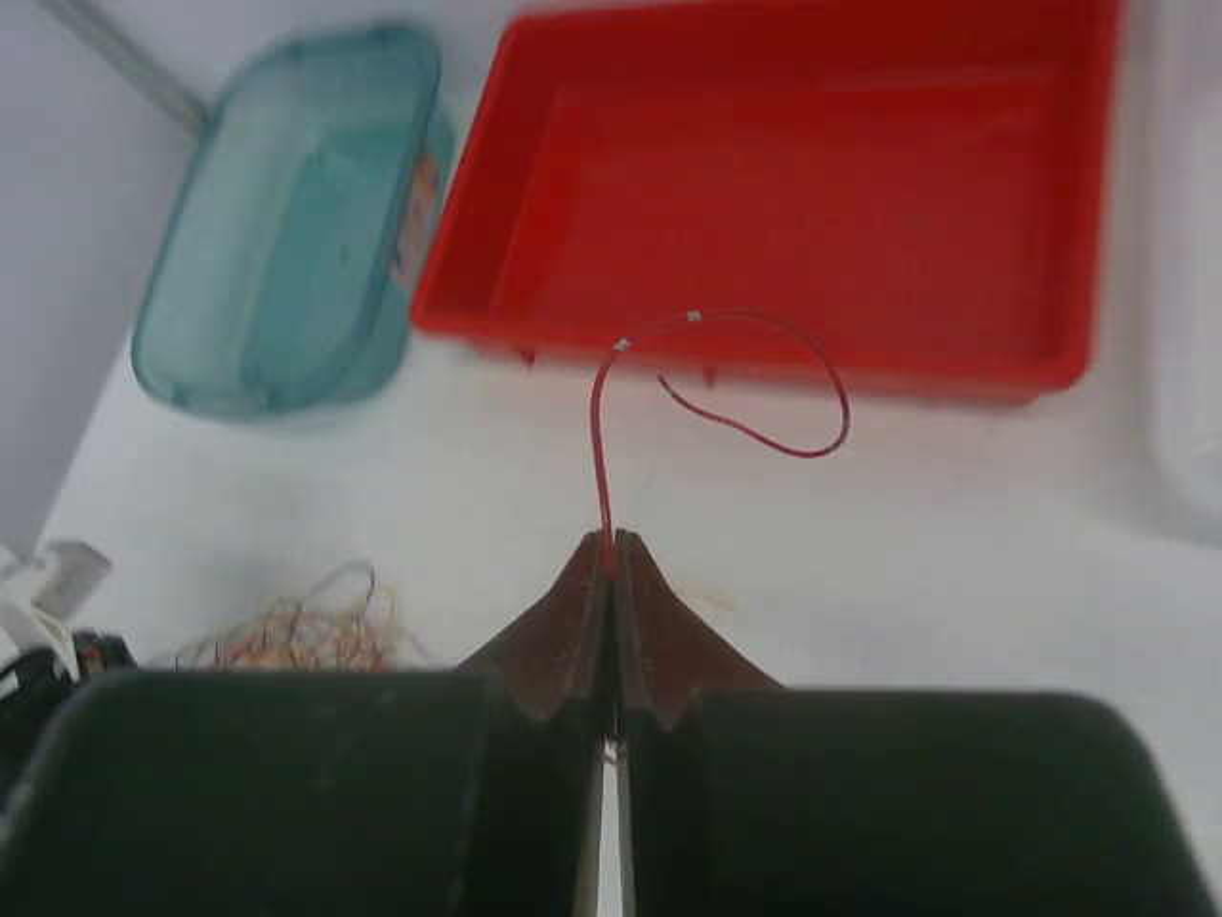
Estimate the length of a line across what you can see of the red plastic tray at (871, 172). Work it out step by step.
Real span ≈ 44.0 cm
Edges: (466, 150), (1098, 204)
Span in pixels = √((1098 − 466)² + (204 − 150)²) = 634 px
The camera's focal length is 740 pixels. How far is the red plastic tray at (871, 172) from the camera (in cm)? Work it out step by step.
Depth = focal length × real span / span in pixels = 740 × 44.0 / 634 = 51.4 cm
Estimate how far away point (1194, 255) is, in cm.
46.2
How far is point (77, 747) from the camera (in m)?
0.031
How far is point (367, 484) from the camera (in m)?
0.611
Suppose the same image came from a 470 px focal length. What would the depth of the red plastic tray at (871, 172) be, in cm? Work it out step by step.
Depth = focal length × real span / span in pixels = 470 × 44.0 / 634 = 32.6 cm
